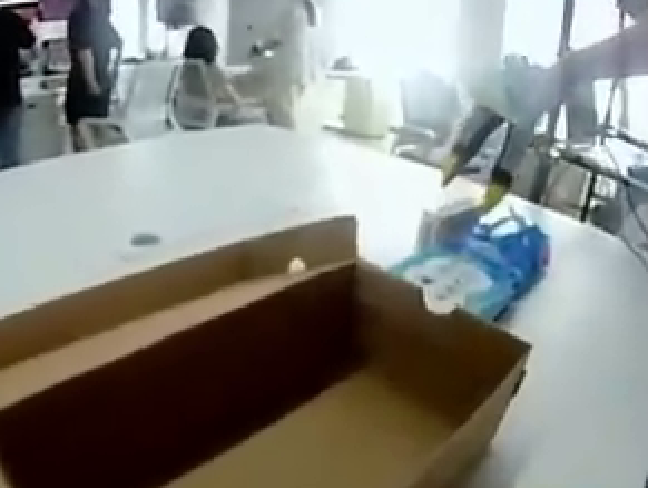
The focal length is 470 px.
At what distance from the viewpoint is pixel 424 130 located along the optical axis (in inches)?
112.66

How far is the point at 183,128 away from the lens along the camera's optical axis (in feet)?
9.47

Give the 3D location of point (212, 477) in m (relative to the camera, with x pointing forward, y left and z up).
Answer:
(0.262, 0.068, -0.145)

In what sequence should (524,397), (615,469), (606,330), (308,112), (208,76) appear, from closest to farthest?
(615,469) → (524,397) → (606,330) → (208,76) → (308,112)

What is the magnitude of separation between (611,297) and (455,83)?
3142 mm

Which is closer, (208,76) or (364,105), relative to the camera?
(208,76)

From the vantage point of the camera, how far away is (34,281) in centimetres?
46.0

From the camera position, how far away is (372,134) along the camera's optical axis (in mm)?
4886

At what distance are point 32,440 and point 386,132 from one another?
4871 millimetres

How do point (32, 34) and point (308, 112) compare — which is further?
point (308, 112)

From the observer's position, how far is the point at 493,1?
171.44 inches

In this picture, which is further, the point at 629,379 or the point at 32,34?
the point at 32,34

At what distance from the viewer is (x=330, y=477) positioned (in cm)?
27.4

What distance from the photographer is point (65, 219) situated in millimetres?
628

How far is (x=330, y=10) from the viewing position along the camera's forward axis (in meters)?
5.38

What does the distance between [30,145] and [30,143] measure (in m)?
0.01

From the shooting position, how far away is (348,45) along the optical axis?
5406 mm

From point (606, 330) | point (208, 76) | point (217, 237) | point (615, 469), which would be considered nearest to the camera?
point (615, 469)

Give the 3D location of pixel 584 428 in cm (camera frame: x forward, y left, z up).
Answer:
(33.1, -22.5, -14.5)

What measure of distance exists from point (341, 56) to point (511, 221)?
505.2 centimetres

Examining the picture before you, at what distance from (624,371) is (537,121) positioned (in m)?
0.30

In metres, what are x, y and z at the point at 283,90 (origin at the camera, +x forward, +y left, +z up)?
(3.679, 0.299, 1.253)

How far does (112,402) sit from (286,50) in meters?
3.72
